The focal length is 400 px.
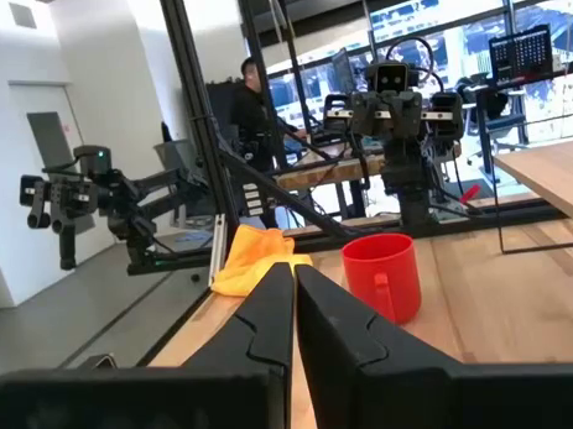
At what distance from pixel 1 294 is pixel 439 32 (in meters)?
4.98

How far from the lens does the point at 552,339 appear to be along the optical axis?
1.311 ft

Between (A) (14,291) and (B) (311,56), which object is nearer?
(A) (14,291)

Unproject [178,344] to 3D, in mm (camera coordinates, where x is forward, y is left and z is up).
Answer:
(551, 150, -180)

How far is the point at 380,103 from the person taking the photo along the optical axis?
55.9 cm

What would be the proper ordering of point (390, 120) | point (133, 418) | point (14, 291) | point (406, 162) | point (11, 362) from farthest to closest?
point (14, 291) → point (11, 362) → point (406, 162) → point (390, 120) → point (133, 418)

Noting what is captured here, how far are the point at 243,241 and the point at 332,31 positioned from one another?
175.87 inches

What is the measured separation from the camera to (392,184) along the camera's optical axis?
28.89 inches

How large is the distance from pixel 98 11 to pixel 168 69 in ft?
2.85

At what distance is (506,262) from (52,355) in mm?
2759

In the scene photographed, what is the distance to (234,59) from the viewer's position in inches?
174.12

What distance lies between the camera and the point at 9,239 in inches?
138.50

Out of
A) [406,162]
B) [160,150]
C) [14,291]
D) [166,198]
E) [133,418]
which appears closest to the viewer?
[133,418]

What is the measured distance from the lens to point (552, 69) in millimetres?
3875

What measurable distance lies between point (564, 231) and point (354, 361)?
2.271 feet

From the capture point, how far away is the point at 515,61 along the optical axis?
12.828 feet

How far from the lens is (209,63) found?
14.724 feet

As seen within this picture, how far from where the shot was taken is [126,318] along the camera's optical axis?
277.7 centimetres

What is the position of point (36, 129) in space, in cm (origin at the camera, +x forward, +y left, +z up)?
(390.0, 252.6, 86.4)

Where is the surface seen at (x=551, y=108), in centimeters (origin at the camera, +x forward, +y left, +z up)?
(401.4, -256.1, 103.3)

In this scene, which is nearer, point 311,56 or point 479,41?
point 479,41

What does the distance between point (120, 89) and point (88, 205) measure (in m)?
3.78

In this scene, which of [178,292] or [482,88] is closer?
[178,292]
